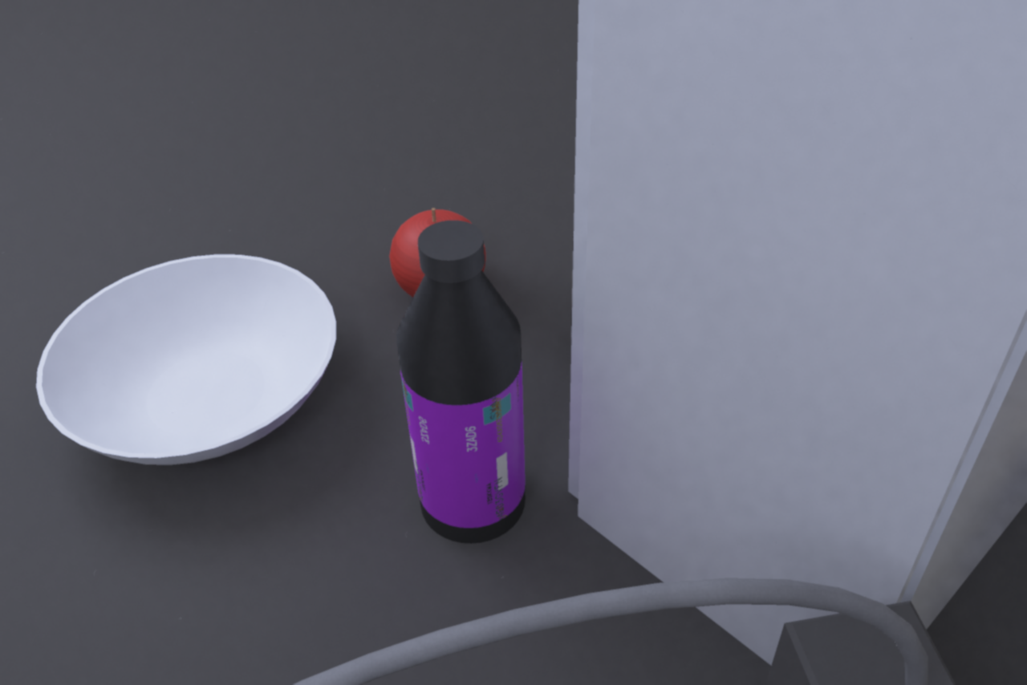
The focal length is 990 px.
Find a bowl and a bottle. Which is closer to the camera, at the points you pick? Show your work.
Bowl: pixel (187, 358), depth ≈ 66.6 cm
Bottle: pixel (463, 390), depth ≈ 47.1 cm
Compare the depths: 47.1 < 66.6
Closer to the camera: bottle
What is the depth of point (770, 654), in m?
0.494
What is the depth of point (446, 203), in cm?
79.6
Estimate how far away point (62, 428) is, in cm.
56.6
